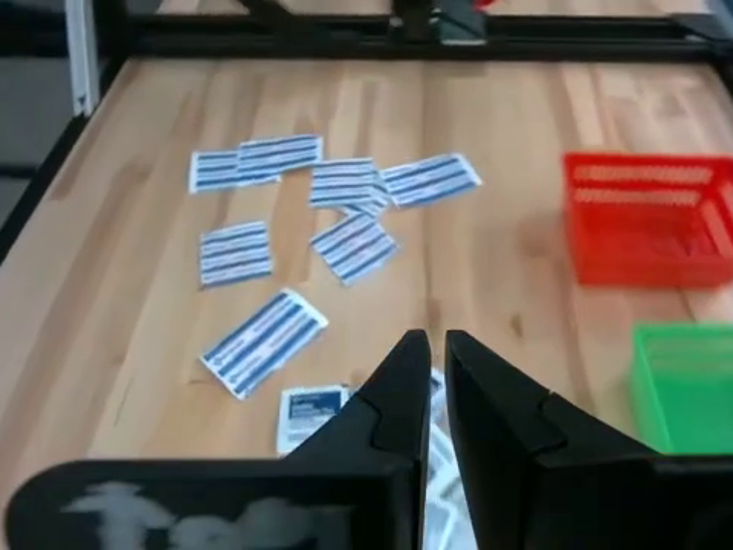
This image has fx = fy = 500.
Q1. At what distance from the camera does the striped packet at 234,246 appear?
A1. Roughly 446 mm.

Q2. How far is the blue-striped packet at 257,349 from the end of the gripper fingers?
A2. 306 mm, roughly.

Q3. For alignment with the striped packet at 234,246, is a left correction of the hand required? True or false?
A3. true

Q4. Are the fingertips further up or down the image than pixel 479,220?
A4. The fingertips are further down in the image.

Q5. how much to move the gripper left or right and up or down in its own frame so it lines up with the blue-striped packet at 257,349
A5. It's 120 mm to the left and 137 mm down.

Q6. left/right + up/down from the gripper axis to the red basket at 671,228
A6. The in-plane displacement from the gripper axis to the red basket at 671,228 amounts to 242 mm to the right and 68 mm down.

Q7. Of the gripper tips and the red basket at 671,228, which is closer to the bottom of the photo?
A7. The gripper tips are nearer the bottom of the photo than the red basket at 671,228.

